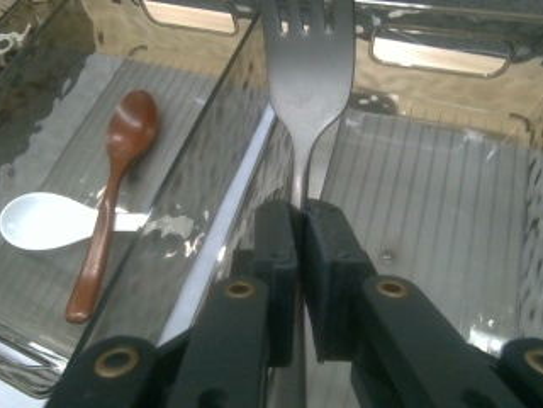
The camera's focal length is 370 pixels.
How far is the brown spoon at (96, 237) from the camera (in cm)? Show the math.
True span: about 17.3 cm
Endpoints: (69, 320), (145, 92)
Apparent span = sqrt((145 - 69)^2 + (320 - 92)^2) = 240 px
Distance from the camera = focal length * true span / apparent span = 370 * 17.3 / 240 = 26.7 cm
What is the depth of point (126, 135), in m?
0.274
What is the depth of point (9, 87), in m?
0.254
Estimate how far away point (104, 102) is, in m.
0.318
